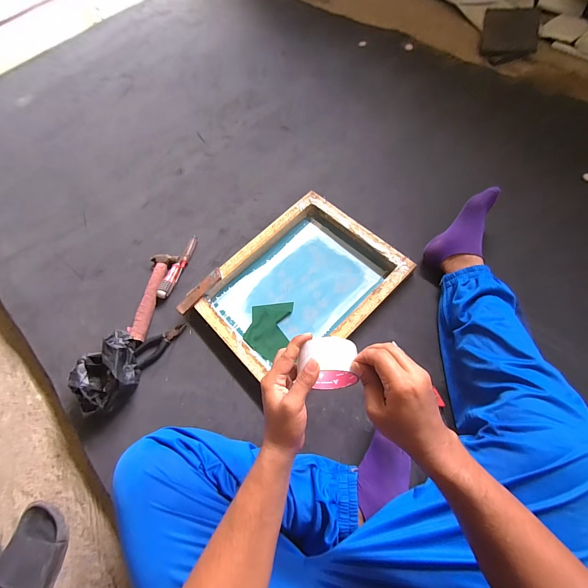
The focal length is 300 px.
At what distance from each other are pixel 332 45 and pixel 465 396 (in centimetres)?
134.9

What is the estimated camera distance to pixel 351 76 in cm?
110.1

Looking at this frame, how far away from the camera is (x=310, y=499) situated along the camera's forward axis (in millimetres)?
525

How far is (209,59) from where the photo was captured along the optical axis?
4.019 feet

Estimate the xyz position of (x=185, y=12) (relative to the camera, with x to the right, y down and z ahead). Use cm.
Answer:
(-50.6, -131.5, 140.1)

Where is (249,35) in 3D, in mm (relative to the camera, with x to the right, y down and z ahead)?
(-190, -1111, 1285)

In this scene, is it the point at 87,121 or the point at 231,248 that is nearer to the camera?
the point at 231,248

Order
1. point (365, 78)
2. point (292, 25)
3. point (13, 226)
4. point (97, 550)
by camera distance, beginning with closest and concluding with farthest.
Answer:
point (97, 550) < point (13, 226) < point (365, 78) < point (292, 25)

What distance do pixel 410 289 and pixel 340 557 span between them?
54.7 centimetres

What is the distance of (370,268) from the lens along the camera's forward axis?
790 millimetres

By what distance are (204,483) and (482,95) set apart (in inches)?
52.87

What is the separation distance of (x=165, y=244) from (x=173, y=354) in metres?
0.348

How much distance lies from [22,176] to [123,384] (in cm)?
93.2

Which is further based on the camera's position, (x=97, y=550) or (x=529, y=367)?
(x=97, y=550)

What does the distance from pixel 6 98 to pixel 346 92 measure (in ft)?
4.684

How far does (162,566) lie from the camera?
433 mm

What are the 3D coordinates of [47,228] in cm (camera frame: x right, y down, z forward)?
(-77.6, -20.5, 94.2)

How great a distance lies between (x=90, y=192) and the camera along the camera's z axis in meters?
1.007

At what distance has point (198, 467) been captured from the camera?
518 millimetres

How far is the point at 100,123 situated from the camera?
3.724 ft

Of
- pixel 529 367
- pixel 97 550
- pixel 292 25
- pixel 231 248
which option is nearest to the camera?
pixel 529 367

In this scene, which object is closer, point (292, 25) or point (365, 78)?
point (365, 78)

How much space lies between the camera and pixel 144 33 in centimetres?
135.4
